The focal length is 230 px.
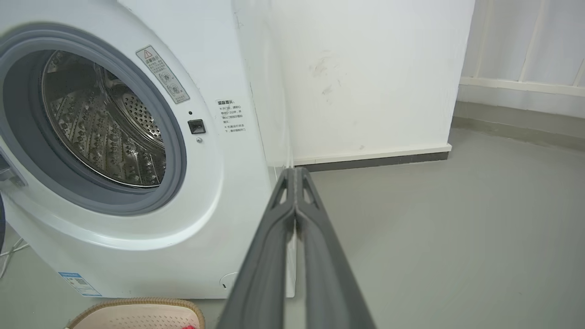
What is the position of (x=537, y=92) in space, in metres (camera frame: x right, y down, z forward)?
(1.295, -0.369, 1.115)

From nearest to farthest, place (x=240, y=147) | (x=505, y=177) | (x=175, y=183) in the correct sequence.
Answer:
(x=240, y=147), (x=175, y=183), (x=505, y=177)

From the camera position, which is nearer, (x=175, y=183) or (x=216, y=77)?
(x=216, y=77)

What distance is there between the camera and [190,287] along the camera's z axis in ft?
1.784

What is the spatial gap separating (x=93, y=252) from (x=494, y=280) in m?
0.946

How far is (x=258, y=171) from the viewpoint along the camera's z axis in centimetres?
36.1

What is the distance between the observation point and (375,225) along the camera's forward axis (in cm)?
74.4

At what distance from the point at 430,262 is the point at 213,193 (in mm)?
593

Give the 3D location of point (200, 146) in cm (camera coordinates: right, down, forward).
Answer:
(-14.7, -2.5, 36.3)

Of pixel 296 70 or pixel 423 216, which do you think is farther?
pixel 296 70

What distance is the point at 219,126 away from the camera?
32.4 centimetres

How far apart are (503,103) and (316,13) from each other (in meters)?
1.237

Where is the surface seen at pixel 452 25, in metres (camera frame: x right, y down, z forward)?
(0.550, -0.468, 0.744)

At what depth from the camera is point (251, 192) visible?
0.383 meters

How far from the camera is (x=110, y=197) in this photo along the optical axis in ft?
1.521

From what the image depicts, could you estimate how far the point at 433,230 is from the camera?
686mm

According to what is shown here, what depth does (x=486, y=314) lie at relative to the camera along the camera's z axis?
46.6 centimetres

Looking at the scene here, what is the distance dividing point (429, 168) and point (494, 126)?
503mm

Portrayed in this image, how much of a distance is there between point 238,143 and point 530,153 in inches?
50.47

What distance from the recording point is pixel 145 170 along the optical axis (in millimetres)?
720

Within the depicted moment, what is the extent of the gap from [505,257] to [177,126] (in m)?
0.836

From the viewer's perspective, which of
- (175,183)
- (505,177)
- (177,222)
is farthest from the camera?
(505,177)

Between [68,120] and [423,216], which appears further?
[423,216]
